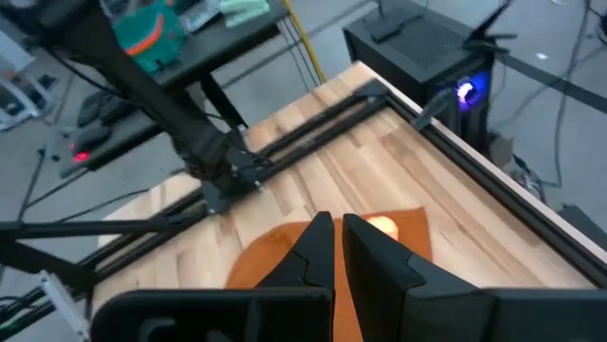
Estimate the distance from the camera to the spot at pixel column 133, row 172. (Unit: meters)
Approx. 2.34 metres

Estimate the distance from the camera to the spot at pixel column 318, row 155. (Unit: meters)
Approx. 0.62 metres

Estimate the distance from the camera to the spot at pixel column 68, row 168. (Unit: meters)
Approx. 0.85 metres

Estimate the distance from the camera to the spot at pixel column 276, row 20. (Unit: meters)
Approx. 0.76 metres

